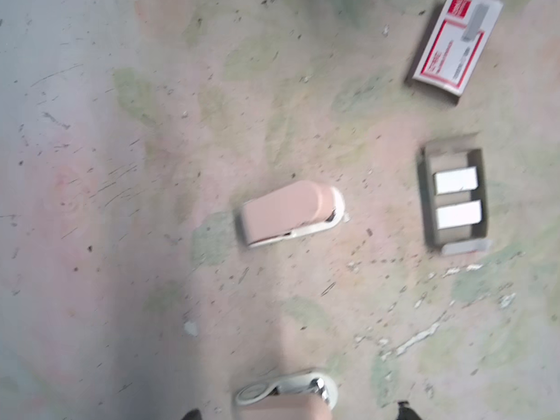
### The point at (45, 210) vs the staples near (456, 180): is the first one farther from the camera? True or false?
True

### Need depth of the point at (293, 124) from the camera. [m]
~0.217 m

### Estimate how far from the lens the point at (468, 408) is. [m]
~0.178 m

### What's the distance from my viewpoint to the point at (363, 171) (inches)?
~8.0 in

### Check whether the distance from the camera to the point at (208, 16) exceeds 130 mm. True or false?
True

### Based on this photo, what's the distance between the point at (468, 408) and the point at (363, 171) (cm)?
~15.8 cm

